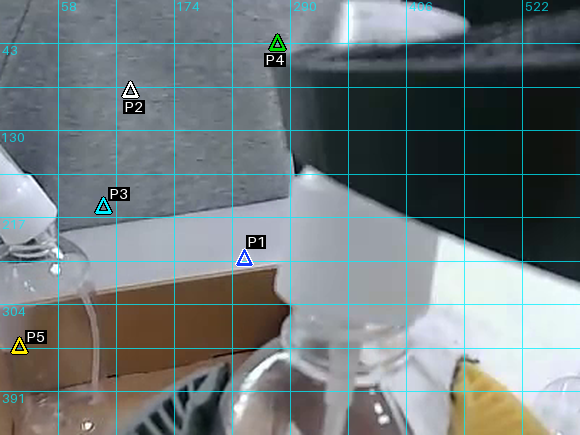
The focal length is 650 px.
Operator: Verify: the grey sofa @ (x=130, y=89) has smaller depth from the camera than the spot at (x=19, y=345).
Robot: No
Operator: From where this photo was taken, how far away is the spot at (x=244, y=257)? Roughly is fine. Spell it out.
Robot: Forty-five centimetres
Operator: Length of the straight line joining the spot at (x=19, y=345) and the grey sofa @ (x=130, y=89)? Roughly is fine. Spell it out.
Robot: Twenty-two centimetres
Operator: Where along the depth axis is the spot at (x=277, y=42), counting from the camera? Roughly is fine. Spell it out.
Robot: Forty-nine centimetres
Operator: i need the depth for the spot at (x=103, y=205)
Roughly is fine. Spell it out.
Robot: Forty-nine centimetres
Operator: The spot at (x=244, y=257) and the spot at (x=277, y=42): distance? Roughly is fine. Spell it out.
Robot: Sixteen centimetres
